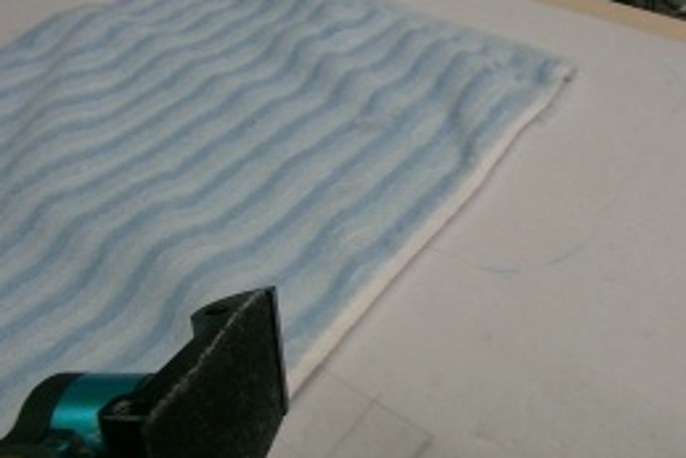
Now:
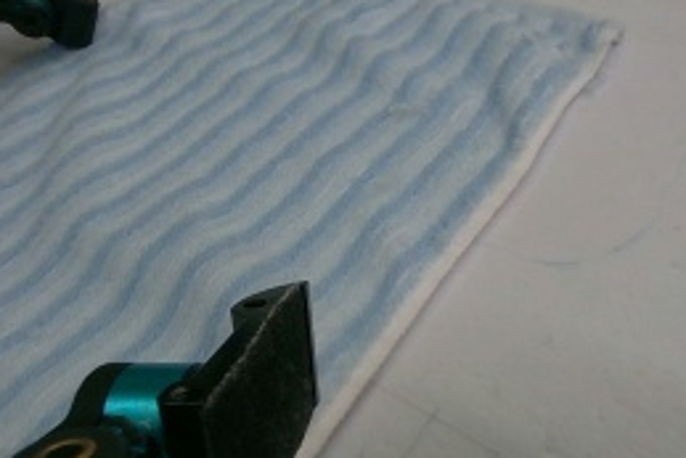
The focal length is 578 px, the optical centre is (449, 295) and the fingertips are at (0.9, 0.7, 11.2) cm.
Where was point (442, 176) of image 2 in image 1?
[400, 185]
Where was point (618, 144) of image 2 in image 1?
[564, 168]
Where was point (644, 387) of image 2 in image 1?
[570, 383]
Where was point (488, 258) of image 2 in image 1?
[437, 261]
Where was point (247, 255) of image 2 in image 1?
[210, 245]
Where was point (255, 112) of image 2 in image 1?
[227, 115]
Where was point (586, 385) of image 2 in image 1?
[518, 378]
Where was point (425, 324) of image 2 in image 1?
[374, 317]
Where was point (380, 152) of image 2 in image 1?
[343, 160]
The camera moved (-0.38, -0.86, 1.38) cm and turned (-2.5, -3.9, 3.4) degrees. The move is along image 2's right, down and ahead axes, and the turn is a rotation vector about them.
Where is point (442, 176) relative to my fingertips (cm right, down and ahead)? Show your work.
In image 1: (400, 185)
Lens distortion: small
Corrected for the turn = (400, 185) rotated by (2.5, 3.9, -3.4) degrees = (432, 161)
Shift in y = 161 - 176 = -15 px
Pixels from centre = 161 - 295 = -134 px
Depth = (focal length * move down - pixels from centre * move ahead) / shift = (578 * (-0.86) - (-134) * 1.38) / (-15) = (-497.08 - (-184.92)) / (-15) = -312.16 / (-15) = 20.8 cm
Right of the camera = (x - centre x) * depth / focal length = (442 - 449) * 20.8 / 578 = -0.3 cm
Down from the camera = (y - centre y) * depth / focal length = (176 - 295) * 20.8 / 578 = -4.3 cm
From the fingertips = (right, down, depth) - fingertips = (-0.3, -4.3, 20.8) - (0.9, 0.7, 11.2) = (-1.2, -5.0, 9.6) cm
Is that point where the fingertips would close? no
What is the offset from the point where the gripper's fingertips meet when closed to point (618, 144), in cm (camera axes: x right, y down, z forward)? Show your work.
In image 1: (564, 168)
Lens distortion: small
Corrected for the turn = (564, 168) rotated by (2.5, 3.9, -3.4) degrees = (598, 131)
Shift in x = 598 - 618 = -20 px
Pixels from centre = 598 - 449 = 149 px
Depth = (focal length * move right - pixels from centre * move ahead) / shift = (578 * (-0.38) - 149 * 1.38) / (-20) = (-219.64 - 205.62) / (-20) = -425.26 / (-20) = 21.3 cm
Right of the camera = (x - centre x) * depth / focal length = (618 - 449) * 21.3 / 578 = 6.2 cm
Down from the camera = (y - centre y) * depth / focal length = (144 - 295) * 21.3 / 578 = -5.6 cm
From the fingertips = (right, down, depth) - fingertips = (6.2, -5.6, 21.3) - (0.9, 0.7, 11.2) = (5.3, -6.3, 10.1) cm
Is that point where the fingertips would close? no
